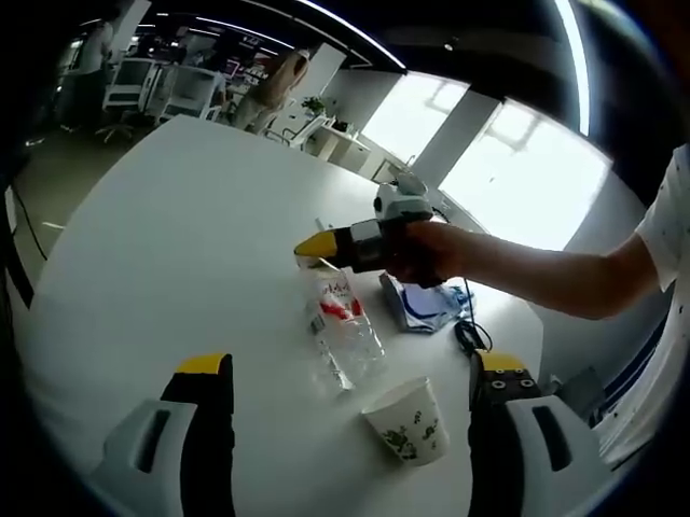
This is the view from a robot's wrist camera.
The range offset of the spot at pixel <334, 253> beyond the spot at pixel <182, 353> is 12.3 centimetres.
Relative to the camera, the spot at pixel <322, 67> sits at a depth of 404.0 centimetres.
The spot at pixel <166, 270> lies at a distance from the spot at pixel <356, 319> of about 21.3 centimetres.
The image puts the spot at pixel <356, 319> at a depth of 22.1 centimetres.
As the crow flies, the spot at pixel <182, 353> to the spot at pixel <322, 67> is 610.6 centimetres.
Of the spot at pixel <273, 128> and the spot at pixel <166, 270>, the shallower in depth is the spot at pixel <166, 270>.
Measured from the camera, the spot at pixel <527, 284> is 23.7 centimetres away.
